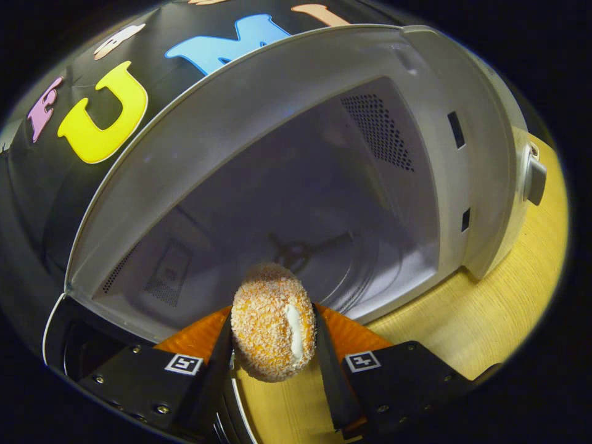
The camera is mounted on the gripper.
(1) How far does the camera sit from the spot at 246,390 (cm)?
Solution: 14.5 cm
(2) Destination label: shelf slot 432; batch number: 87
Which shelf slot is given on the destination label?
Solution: The destination label gives shelf slot 432.
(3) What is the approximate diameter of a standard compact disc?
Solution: A standard compact disc is approximately 12 centimetres in diameter.
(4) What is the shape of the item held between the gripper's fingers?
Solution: Rounded, like an oval
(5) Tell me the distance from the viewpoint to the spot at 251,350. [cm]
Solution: 9.3 cm
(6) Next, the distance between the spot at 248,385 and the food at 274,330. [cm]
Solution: 15.3 cm
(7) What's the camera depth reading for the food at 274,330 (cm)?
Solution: 9.7 cm
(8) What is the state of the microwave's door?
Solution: The microwave's door is open.
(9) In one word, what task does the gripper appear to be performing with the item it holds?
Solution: Loading
